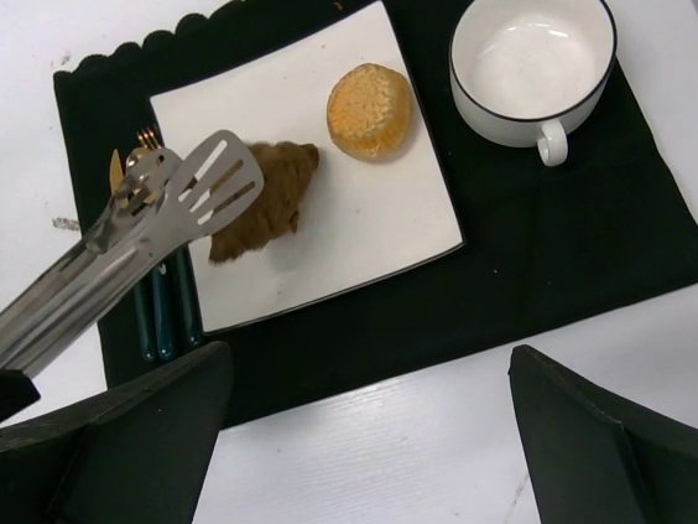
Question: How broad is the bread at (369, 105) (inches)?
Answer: Something like 2.4 in.

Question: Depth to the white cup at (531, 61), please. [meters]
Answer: 0.357 m or so.

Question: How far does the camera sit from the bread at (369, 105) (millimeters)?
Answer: I'd estimate 339 mm.

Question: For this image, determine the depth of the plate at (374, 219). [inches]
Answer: Roughly 14.3 in.

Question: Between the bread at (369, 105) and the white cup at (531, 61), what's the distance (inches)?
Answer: Close to 5.0 in.

